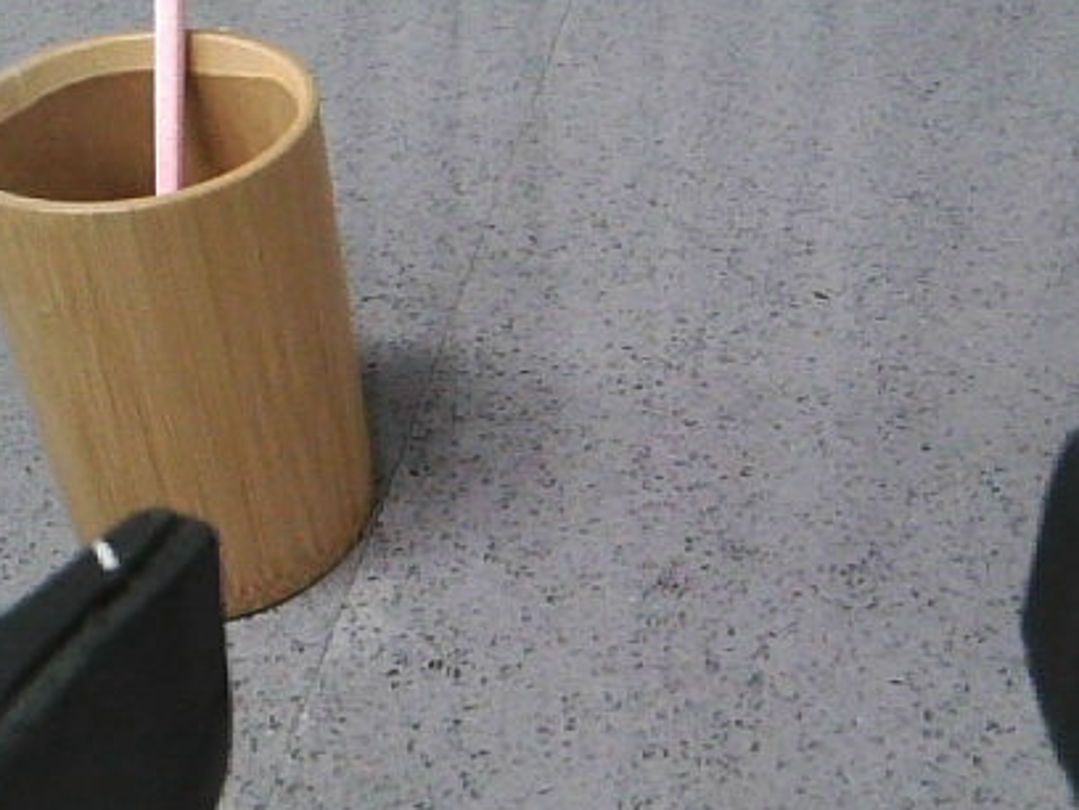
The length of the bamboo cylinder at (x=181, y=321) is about 0.15m.
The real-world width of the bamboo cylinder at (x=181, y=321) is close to 0.08m.
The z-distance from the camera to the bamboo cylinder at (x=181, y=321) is 0.28m.
